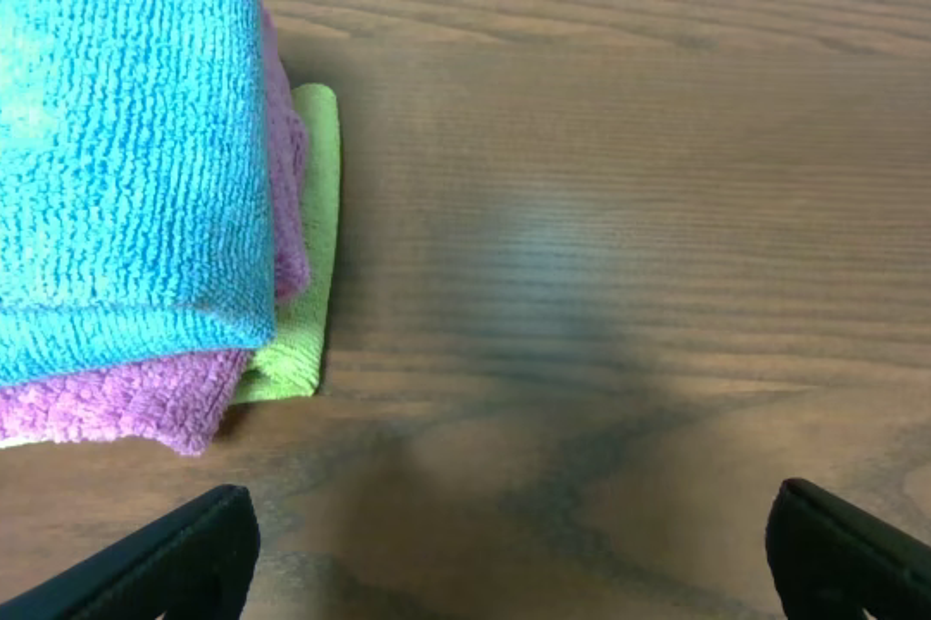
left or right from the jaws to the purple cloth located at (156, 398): left
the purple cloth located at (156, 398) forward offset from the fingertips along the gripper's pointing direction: 0.04 metres
